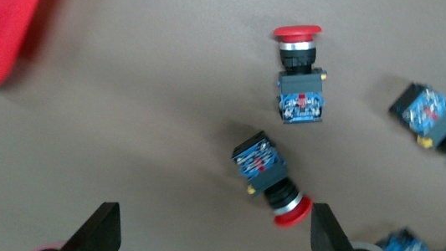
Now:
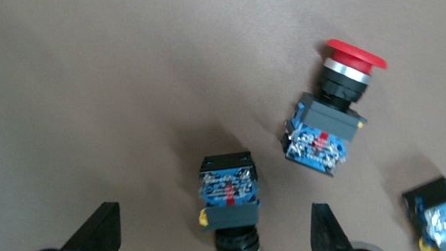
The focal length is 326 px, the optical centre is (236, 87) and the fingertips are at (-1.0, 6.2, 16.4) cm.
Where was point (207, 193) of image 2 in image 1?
[243, 170]
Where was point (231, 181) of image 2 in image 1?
[255, 155]
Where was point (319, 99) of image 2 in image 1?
[286, 73]
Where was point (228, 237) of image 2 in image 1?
[273, 193]
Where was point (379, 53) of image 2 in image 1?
[317, 21]
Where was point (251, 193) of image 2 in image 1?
[273, 157]
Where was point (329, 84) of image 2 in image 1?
[287, 61]
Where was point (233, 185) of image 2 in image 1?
[258, 157]
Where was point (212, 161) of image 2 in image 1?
[239, 148]
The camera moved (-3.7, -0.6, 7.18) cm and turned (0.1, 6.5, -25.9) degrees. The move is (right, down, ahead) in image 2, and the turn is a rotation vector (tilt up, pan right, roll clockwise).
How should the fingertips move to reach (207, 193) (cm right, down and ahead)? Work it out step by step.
Match in image 1: (243, 170)
Lens distortion: small
Without the rotation = (243, 170) rotated by (-0.1, -6.5, 25.9) degrees = (170, 158)
Disparity in x = 170 - 207 = -37 px
Pixels from centre = 170 - 236 = -66 px
Depth = (focal length * move right - pixels from centre * move ahead) / disparity = (326 * (-3.7) - (-66) * 7.18) / (-37) = (-1206.2 - (-473.88)) / (-37) = -732.32 / (-37) = 19.8 cm
Right of the camera = (x - centre x) * depth / focal length = (207 - 236) * 19.8 / 326 = -1.8 cm
Down from the camera = (y - centre y) * depth / focal length = (193 - 87) * 19.8 / 326 = 6.4 cm
From the fingertips = (right, down, depth) - fingertips = (-1.8, 6.4, 19.8) - (-1.0, 6.2, 16.4) = (-0.8, 0.2, 3.4) cm
Between the fingers? no
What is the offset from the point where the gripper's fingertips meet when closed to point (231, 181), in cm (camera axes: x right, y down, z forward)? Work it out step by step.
Match in image 1: (255, 155)
Lens distortion: small
Without the rotation = (255, 155) rotated by (-0.1, -6.5, 25.9) degrees = (187, 149)
Disparity in x = 187 - 231 = -44 px
Pixels from centre = 187 - 236 = -49 px
Depth = (focal length * move right - pixels from centre * move ahead) / disparity = (326 * (-3.7) - (-49) * 7.18) / (-44) = (-1206.2 - (-351.82)) / (-44) = -854.38 / (-44) = 19.4 cm
Right of the camera = (x - centre x) * depth / focal length = (231 - 236) * 19.4 / 326 = -0.3 cm
Down from the camera = (y - centre y) * depth / focal length = (181 - 87) * 19.4 / 326 = 5.6 cm
From the fingertips = (right, down, depth) - fingertips = (-0.3, 5.6, 19.4) - (-1.0, 6.2, 16.4) = (0.7, -0.6, 3.0) cm
Between the fingers? no
